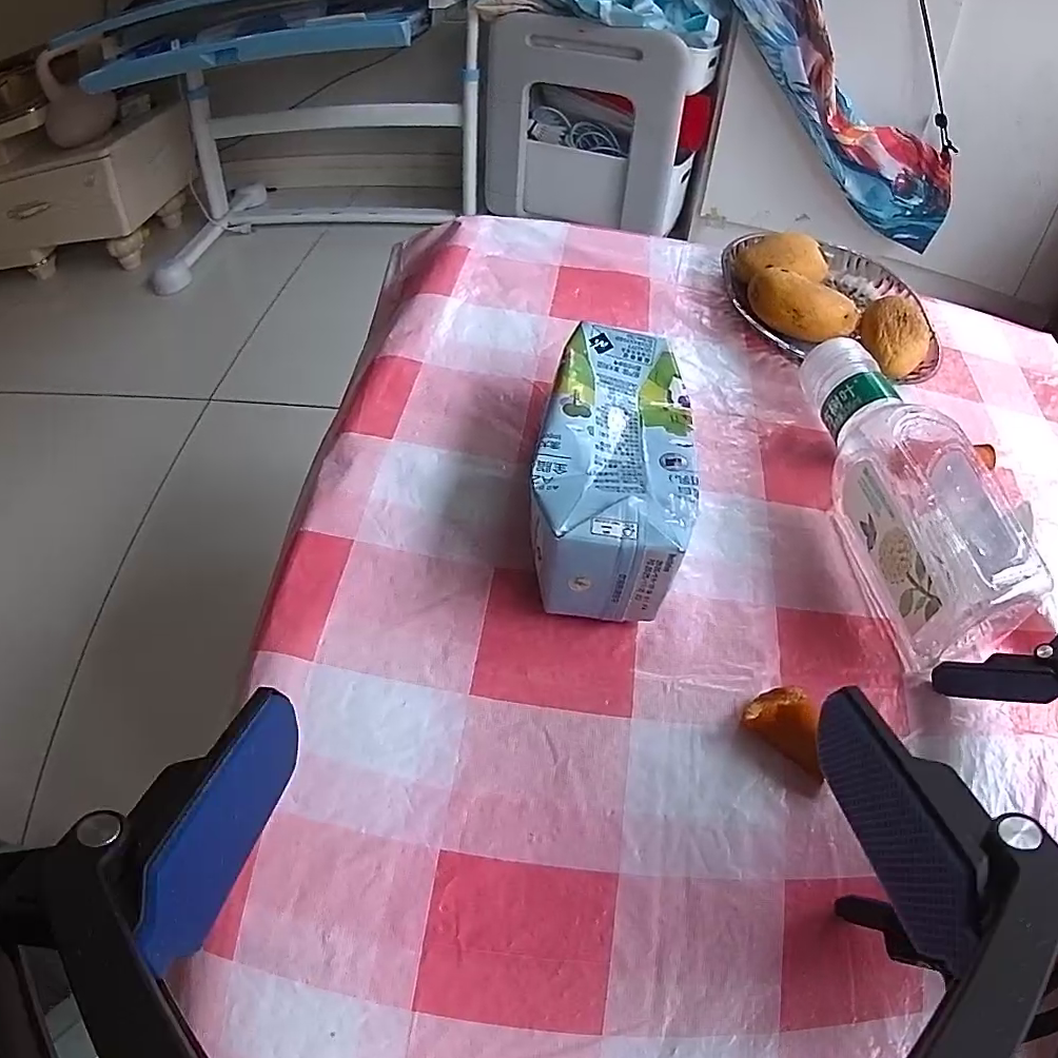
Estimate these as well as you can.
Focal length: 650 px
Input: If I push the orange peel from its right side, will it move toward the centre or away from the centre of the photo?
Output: toward the centre
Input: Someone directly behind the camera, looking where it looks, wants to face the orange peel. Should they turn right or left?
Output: right
